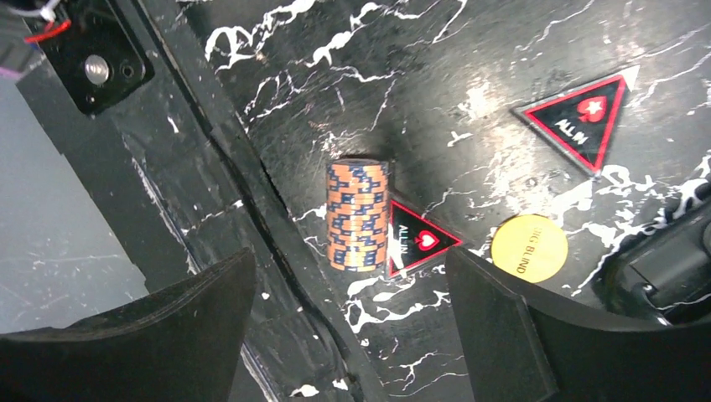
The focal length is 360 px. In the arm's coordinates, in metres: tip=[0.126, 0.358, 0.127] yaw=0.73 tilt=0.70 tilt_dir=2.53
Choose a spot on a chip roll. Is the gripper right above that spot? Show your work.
Chip roll: pixel (360, 215)
Spot straight below the gripper: (374, 212)
Error right in the image ≈ -0.009 m
Error up in the image ≈ -0.003 m
Image right, in the arm's axes = (cos(yaw), sin(yaw)) = (cos(0.73), sin(0.73)) = (0.745, 0.667)
Image up, in the arm's axes = (-sin(yaw), cos(yaw)) = (-0.667, 0.745)
Move = error right × image right + error up × image up = -0.009 × (0.745, 0.667) + (-0.003) × (-0.667, 0.745) = (-0.005, -0.008) m
Goal = tip + move = (0.126, 0.358) + (-0.005, -0.008) = (0.121, 0.350) m
Distance to move = √((-0.005)² + (-0.008)²) = 0.009 m
Lined up (within 0.02 m)? 0.009 < 0.02, so yes
